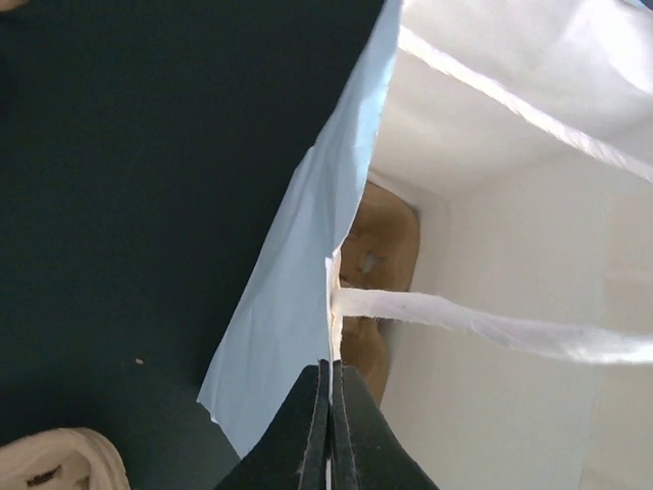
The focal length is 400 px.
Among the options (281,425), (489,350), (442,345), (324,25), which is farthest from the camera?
(324,25)

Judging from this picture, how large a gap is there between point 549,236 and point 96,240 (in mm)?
324

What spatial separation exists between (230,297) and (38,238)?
156 millimetres

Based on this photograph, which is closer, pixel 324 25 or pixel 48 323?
pixel 48 323

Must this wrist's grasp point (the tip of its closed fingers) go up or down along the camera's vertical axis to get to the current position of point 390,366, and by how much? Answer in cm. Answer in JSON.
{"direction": "down", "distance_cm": 5.6}

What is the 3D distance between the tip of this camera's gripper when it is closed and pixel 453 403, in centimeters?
16.6

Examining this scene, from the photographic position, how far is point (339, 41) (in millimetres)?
417

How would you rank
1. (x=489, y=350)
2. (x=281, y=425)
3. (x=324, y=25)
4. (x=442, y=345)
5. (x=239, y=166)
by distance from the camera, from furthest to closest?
(x=324, y=25), (x=239, y=166), (x=442, y=345), (x=489, y=350), (x=281, y=425)

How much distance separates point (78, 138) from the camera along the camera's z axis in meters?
0.34

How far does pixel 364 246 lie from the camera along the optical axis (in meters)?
0.36

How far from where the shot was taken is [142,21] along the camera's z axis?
0.37 metres

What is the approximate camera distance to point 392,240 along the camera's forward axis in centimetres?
34.6

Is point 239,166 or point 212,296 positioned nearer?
point 212,296

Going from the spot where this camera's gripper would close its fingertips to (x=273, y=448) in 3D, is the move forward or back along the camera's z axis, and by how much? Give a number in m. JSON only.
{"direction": "back", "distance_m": 0.039}

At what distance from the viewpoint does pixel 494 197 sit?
249 millimetres

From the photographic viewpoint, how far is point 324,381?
80 millimetres

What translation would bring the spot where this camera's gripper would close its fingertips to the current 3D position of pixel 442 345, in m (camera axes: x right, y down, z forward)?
(0.072, 0.029, 0.159)

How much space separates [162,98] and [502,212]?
0.30 meters

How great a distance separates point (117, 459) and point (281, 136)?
28.8 centimetres

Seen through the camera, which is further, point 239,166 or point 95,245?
point 239,166

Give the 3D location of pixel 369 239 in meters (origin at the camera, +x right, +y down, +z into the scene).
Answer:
(0.038, -0.008, 0.360)

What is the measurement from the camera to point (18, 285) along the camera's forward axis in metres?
0.30

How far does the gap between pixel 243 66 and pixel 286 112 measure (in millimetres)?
61

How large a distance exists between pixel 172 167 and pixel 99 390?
0.620 ft

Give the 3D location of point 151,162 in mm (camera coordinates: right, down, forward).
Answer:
(-153, -74, 345)

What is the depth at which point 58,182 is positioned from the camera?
324 millimetres

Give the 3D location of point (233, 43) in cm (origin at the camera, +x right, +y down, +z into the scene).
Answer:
(-9.2, -20.0, 38.7)
